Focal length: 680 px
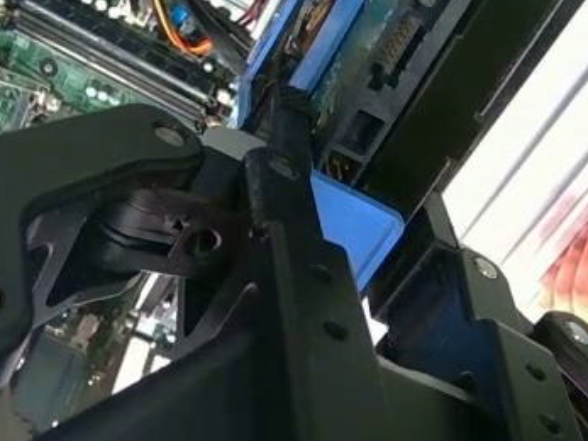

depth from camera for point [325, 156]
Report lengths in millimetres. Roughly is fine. 133
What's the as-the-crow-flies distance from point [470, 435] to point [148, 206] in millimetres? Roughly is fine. 58
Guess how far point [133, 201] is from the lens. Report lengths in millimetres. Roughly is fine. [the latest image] 105
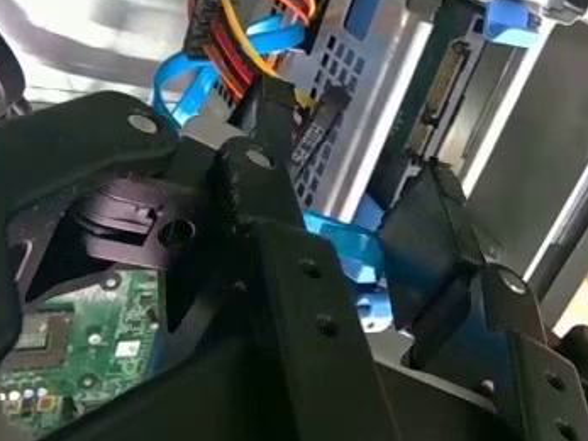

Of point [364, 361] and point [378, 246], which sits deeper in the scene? point [378, 246]
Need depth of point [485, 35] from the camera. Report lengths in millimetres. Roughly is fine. 186
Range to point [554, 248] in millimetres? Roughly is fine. 247
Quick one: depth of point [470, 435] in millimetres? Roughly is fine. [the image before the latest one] 86
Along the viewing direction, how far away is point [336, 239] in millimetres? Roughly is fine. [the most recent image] 166
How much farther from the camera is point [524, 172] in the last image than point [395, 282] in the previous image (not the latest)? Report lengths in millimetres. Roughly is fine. 138
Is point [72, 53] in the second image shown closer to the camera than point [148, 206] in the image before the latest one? nope
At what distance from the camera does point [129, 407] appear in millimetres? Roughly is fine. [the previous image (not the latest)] 68
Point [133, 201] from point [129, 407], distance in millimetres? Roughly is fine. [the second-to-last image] 44
